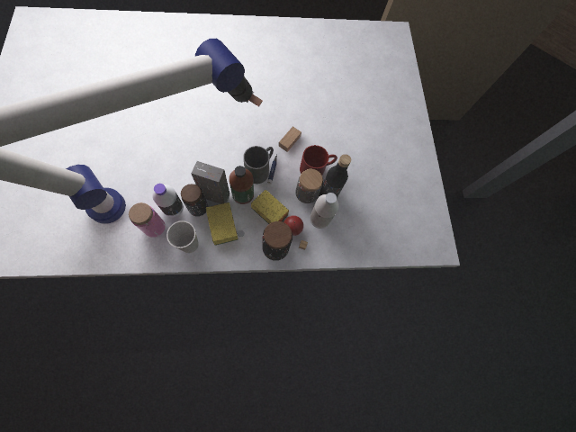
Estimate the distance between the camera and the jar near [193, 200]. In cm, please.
90.7
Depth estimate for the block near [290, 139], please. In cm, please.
110.0
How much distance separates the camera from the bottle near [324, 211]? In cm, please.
91.0
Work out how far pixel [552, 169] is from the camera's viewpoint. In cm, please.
225.4
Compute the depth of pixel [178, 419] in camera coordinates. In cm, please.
160.6
